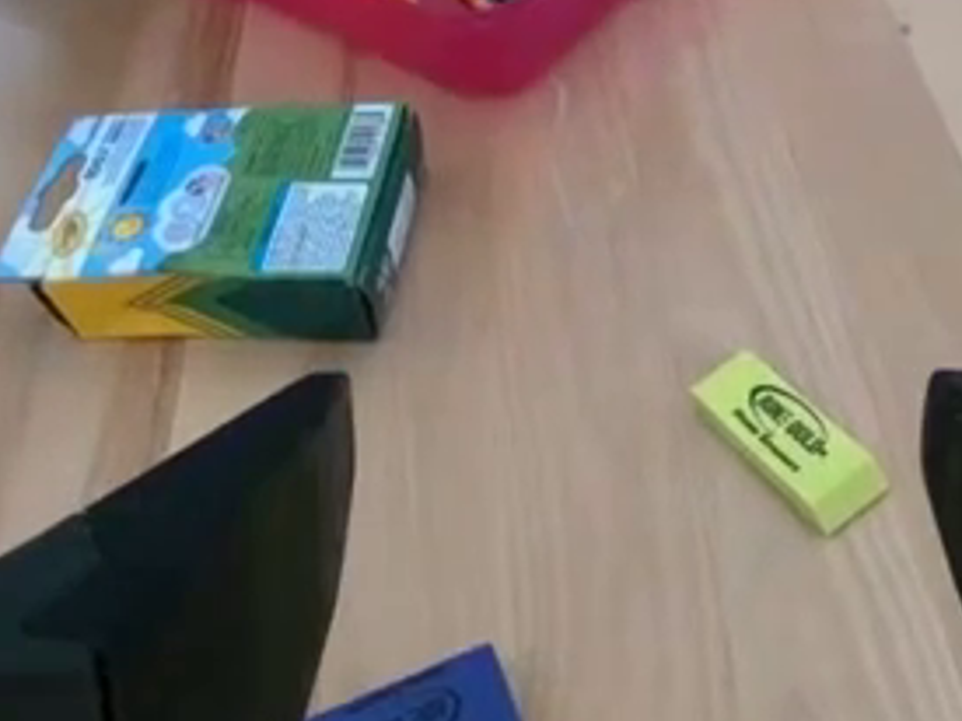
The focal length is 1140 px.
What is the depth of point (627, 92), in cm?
37.7
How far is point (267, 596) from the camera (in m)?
0.081
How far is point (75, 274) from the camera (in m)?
0.323
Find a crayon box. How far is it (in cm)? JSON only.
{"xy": [208, 215], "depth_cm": 33.0}
